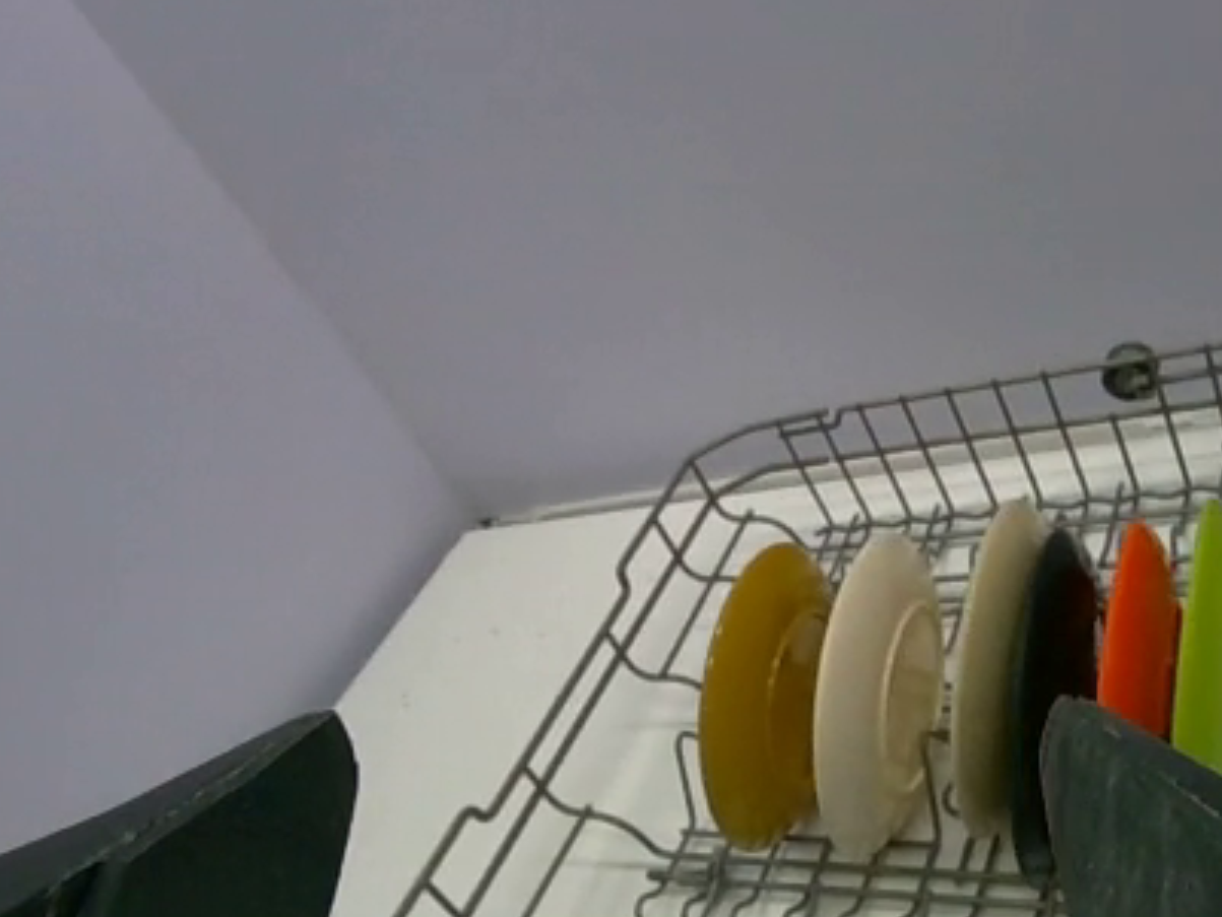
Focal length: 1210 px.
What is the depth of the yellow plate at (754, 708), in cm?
56.3
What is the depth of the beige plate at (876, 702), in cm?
52.4
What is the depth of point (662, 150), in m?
0.758
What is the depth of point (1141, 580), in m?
0.432
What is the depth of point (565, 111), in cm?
76.3
